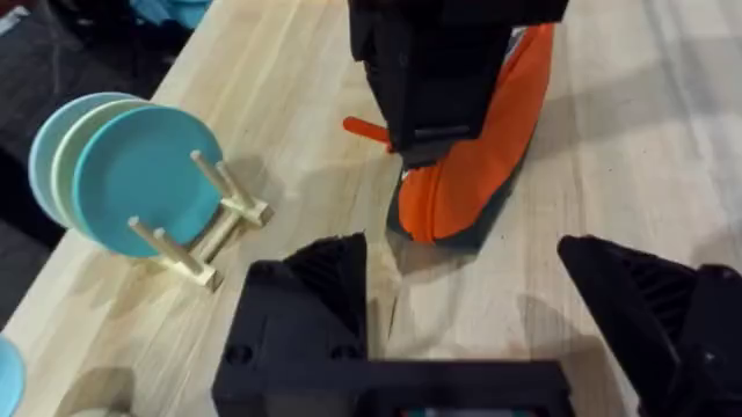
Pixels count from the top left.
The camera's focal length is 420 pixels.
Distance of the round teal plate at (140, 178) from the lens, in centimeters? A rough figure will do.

Approximately 31cm.

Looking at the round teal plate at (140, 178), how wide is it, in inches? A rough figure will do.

4in wide.

